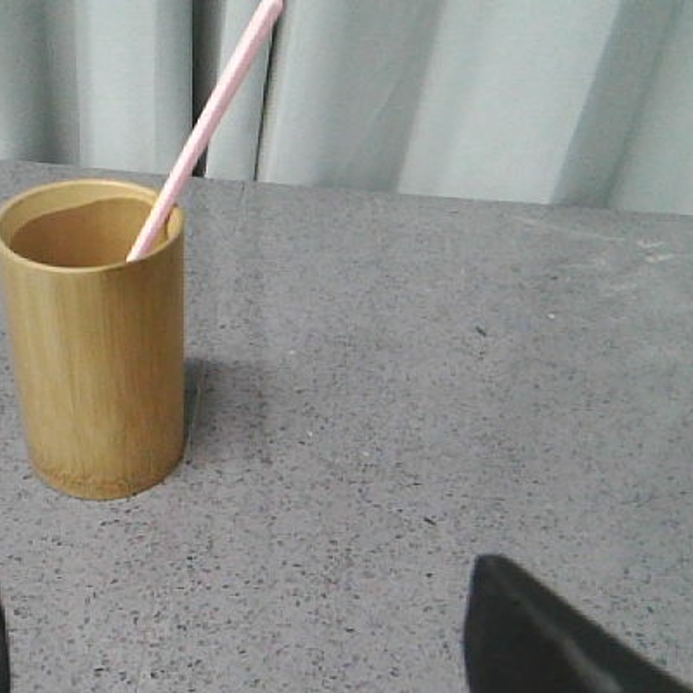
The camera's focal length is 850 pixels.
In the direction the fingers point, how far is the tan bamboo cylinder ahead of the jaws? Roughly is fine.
232 millimetres.
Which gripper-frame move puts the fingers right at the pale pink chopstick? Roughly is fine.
6 millimetres to the right, 86 millimetres up and 270 millimetres forward.
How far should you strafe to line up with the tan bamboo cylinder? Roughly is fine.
59 millimetres to the left.
